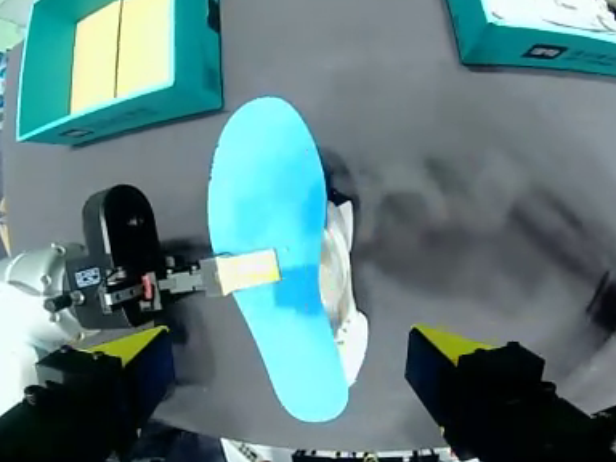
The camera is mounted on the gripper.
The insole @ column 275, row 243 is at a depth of 23.2 cm.
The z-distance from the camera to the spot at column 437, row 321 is 45.9 cm.
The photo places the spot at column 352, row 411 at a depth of 50.6 cm.
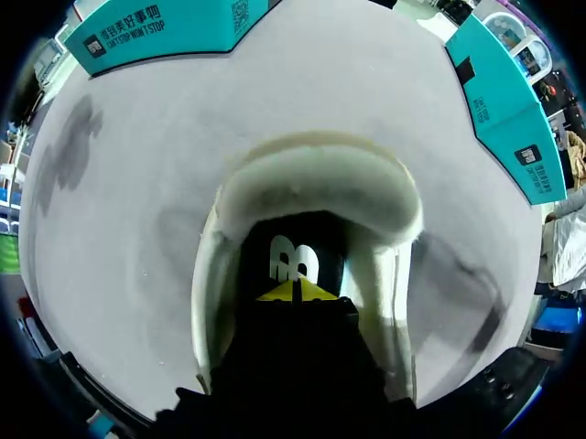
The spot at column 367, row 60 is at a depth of 17.7 cm.
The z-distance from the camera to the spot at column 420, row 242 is 15.3 cm.
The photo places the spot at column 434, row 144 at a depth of 16.9 cm.
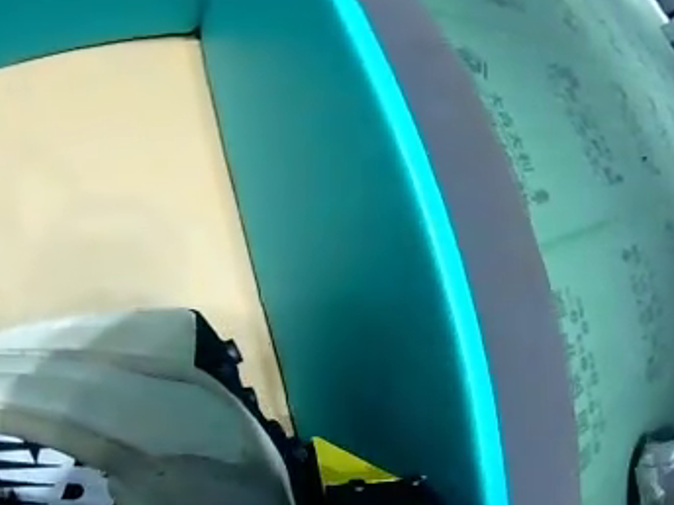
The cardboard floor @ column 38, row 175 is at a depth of 17.0 cm.
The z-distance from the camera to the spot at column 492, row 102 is 160.4 cm.
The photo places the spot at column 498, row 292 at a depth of 28.4 cm.
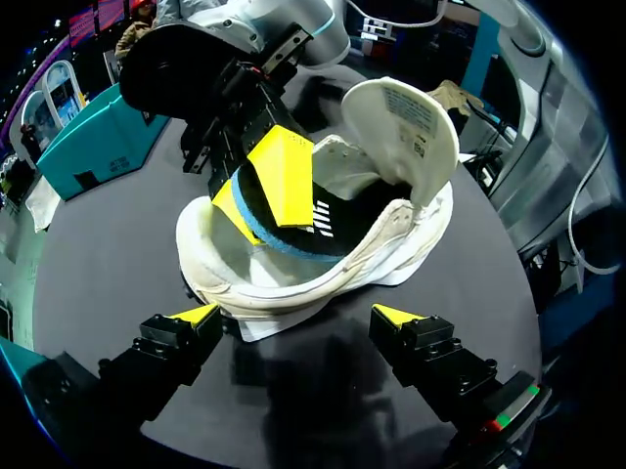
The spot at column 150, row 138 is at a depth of 28.8 cm.
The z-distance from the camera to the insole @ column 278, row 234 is 8.9 cm.
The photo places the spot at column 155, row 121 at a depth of 29.8 cm.
